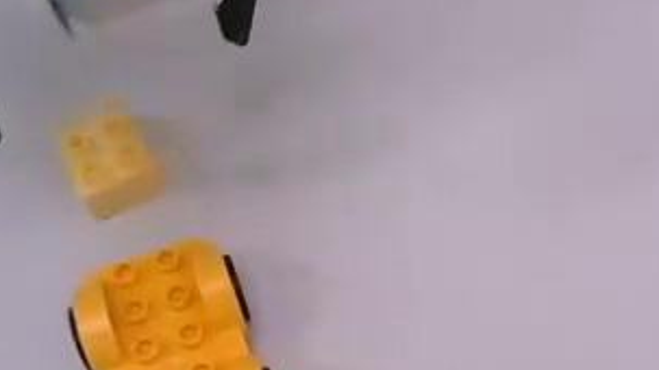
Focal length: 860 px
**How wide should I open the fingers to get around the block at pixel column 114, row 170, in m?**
Roughly 0.031m.

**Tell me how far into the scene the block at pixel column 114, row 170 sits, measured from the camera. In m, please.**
Roughly 0.337m.

